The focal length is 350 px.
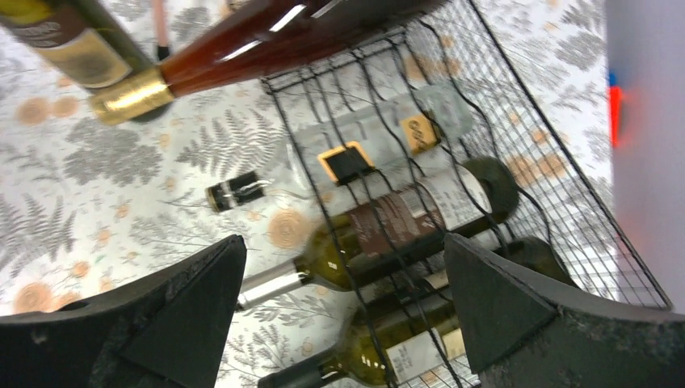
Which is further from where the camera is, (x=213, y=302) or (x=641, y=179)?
(x=641, y=179)

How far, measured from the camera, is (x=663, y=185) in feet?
1.245

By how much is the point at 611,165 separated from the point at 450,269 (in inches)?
15.67

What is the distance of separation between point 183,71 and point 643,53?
529 mm

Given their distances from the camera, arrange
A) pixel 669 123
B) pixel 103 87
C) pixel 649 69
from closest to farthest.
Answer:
pixel 103 87
pixel 669 123
pixel 649 69

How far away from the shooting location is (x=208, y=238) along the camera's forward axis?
1.307 feet

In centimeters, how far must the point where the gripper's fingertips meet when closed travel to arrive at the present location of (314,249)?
18.6

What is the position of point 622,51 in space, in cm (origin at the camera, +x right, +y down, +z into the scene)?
(37.2, -19.7, 46.5)

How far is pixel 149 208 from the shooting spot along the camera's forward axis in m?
0.408

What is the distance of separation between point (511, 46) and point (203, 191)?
437mm

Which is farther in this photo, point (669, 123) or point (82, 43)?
point (669, 123)

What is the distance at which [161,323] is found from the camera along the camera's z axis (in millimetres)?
82

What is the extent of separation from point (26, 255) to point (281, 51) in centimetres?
37.9

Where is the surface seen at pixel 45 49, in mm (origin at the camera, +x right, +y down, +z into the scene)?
(-257, -127, 295)

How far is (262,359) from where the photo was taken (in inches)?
14.35

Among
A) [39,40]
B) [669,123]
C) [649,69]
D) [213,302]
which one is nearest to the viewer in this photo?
[213,302]

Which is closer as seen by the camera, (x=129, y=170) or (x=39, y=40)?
(x=39, y=40)

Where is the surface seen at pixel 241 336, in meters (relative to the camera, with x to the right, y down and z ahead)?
(-0.111, 0.148, 0.371)

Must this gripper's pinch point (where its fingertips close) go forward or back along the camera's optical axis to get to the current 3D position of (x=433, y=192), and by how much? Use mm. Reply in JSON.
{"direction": "forward", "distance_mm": 174}

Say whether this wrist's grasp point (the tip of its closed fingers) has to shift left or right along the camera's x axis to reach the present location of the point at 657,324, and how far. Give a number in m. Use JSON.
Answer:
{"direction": "right", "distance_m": 0.043}

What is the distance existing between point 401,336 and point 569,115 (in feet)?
1.148

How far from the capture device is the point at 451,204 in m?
0.318

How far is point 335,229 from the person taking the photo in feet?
1.083

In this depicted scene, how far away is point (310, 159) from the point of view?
0.336 metres

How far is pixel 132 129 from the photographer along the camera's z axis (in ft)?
1.427

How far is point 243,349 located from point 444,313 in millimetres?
214

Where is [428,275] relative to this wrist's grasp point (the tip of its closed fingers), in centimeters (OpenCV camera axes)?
(7.8, 5.4, 17.7)
